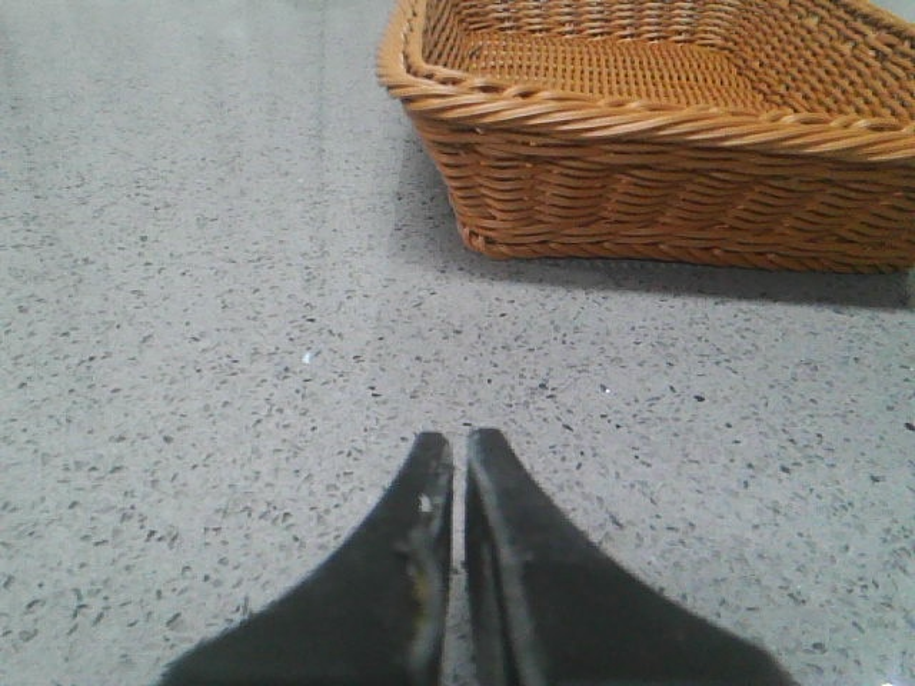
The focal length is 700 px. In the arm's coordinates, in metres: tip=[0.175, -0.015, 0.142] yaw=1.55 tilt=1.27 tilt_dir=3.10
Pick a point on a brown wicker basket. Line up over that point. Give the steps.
Brown wicker basket: pixel (672, 136)
Spot straight below the gripper: (432, 635)
Error right in the picture ≈ 0.058 m
Error up in the picture ≈ 0.116 m
Picture right, in the arm's axes = (cos(yaw), sin(yaw)) = (cos(1.55), sin(1.55)) = (0.021, 1.000)
Picture up, in the arm's axes = (-sin(yaw), cos(yaw)) = (-1.000, 0.021)
Move = error right · picture right + error up · picture up = 0.058 · (0.021, 1.000) + 0.116 · (-1.000, 0.021) = (-0.115, 0.060) m
New position = tip + move = (0.175, -0.015) + (-0.115, 0.060) = (0.060, 0.045) m
Distance to move = √((-0.115)² + 0.060²) = 0.130 m
Lined up already (within 0.02 m)? 0.130 ≥ 0.02, so no
